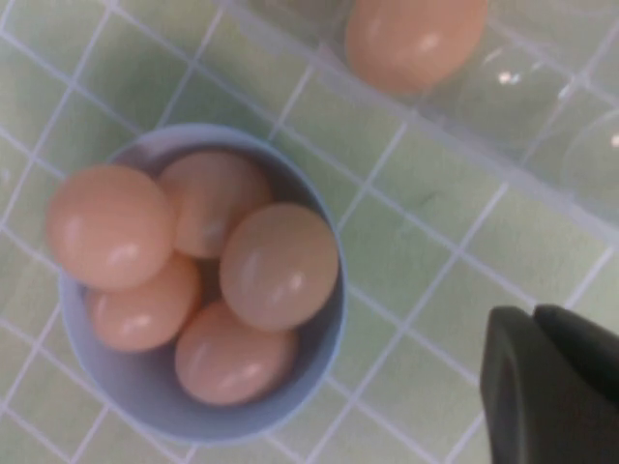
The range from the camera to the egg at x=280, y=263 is two hundred five millimetres.
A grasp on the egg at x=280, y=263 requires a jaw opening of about forty-three millimetres.
